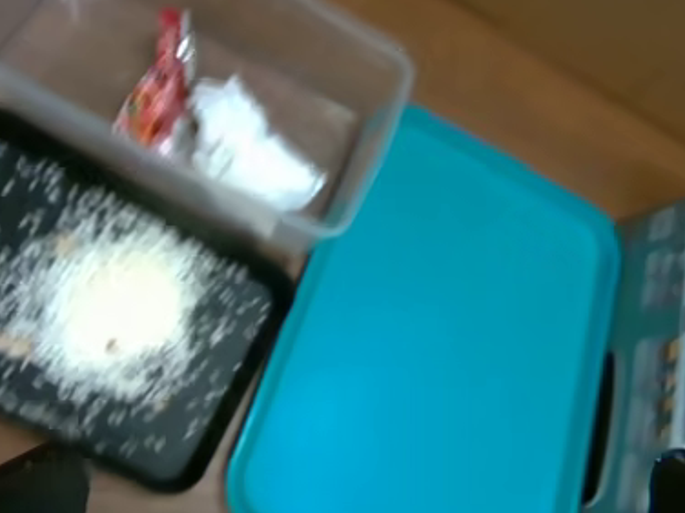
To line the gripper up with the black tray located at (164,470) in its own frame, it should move 15.1 cm left and 25.0 cm down.
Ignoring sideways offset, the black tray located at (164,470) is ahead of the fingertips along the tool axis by 24.6 cm.
